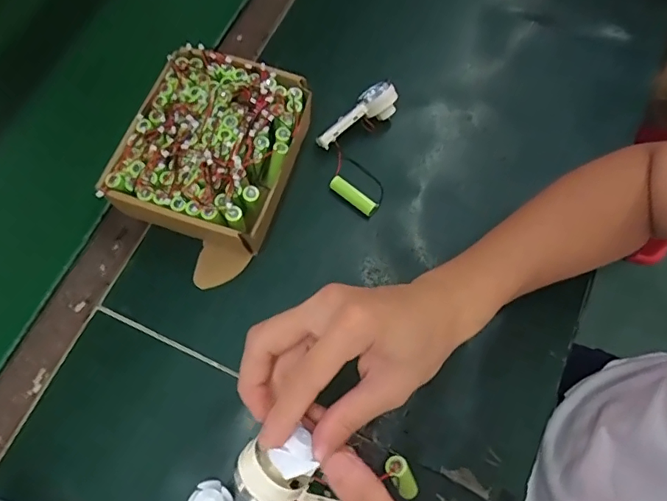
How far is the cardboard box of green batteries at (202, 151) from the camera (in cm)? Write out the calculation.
Endpoints: (305, 79), (193, 281)
Real span ≈ 21.7 cm
Span in the image = √((305 − 193)² + (281 − 79)²) = 231 px
Focal length ≈ 500 px
Depth = focal length × real span ÷ span in the image = 500 × 21.7 ÷ 231 = 47.0 cm
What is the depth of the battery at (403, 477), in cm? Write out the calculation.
Endpoints: (390, 456), (415, 498)
Real span ≈ 3.4 cm
Span in the image = √((415 − 390)² + (498 − 456)²) = 49 px
Depth = focal length × real span ÷ span in the image = 500 × 3.4 ÷ 49 = 34.7 cm
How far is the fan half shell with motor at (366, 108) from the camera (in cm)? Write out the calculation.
Endpoints: (316, 138), (398, 96)
Real span ≈ 9.4 cm
Span in the image = √((398 − 316)² + (138 − 96)²) = 92 px
Depth = focal length × real span ÷ span in the image = 500 × 9.4 ÷ 92 = 51.1 cm
